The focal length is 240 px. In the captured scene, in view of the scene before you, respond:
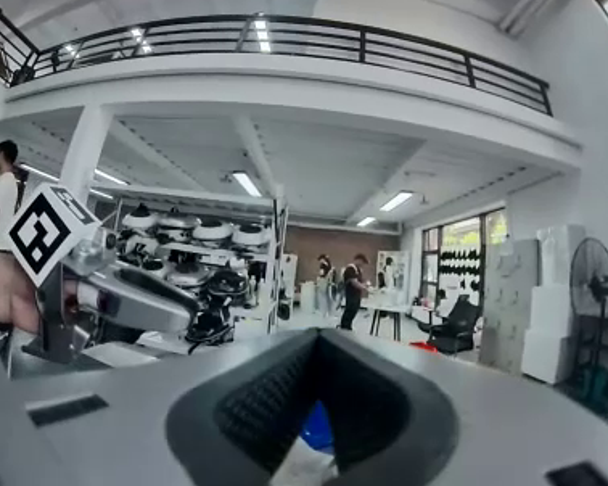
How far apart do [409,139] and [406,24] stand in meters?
1.631

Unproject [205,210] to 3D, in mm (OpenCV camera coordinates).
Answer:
(-1082, -341, 2547)

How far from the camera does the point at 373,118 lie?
180.1cm

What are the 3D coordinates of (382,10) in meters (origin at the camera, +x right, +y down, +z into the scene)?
(0.984, -3.051, 2.232)

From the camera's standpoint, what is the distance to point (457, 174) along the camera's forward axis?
10.560 ft

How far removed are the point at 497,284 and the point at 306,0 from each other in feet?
19.894

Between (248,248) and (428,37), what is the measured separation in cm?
333.4

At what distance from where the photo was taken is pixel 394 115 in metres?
1.772

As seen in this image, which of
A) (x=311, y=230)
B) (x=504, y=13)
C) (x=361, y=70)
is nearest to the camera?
(x=361, y=70)

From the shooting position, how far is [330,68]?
1709mm

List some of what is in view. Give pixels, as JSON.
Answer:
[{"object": "blue cup", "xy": [314, 424]}]

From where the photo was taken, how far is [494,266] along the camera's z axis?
2823 mm

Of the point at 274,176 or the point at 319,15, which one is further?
the point at 274,176

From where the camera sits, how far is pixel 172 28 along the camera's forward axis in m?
2.155

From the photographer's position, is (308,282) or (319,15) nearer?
(319,15)

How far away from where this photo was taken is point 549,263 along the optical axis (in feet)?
6.540

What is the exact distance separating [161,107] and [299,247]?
14.600 ft

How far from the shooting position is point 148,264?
6.313 feet
